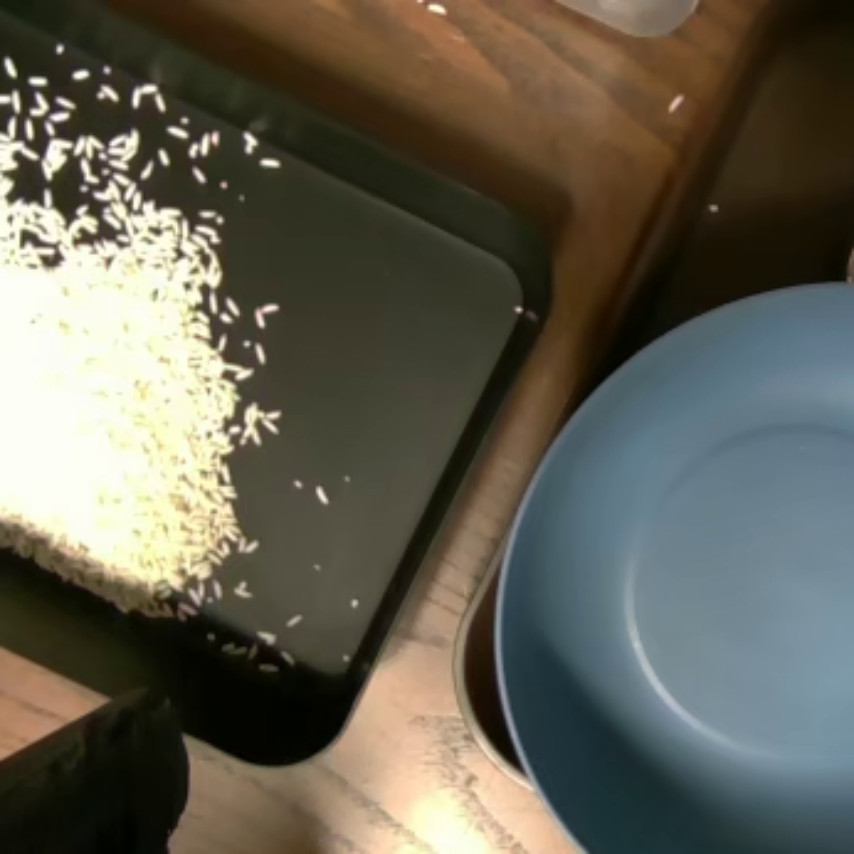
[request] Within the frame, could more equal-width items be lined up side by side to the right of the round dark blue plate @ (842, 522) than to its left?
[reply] No.
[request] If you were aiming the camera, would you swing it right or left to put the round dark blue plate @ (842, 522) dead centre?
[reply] Right.
